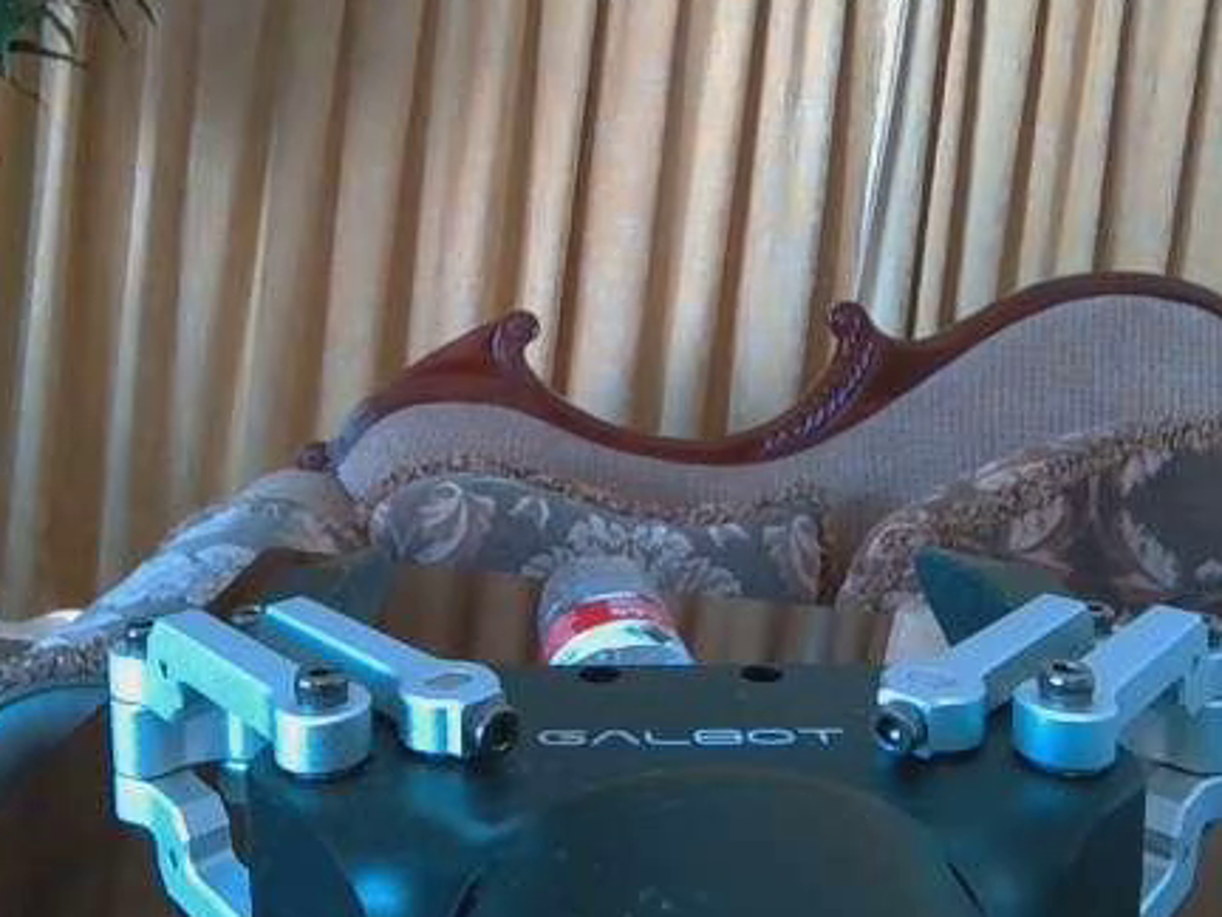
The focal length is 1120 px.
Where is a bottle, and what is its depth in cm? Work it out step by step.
Pixel: (603, 615)
Opposite edges: (538, 611), (666, 611)
Size in pixels = 666 - 538 = 128 px
Real size ~ 6.3 cm
Distance from the camera = focal length * real size / size in pixels = 1120 * 6.3 / 128 = 55.1 cm
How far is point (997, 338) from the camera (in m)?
1.91
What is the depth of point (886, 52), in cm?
239.0
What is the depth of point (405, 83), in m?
2.39
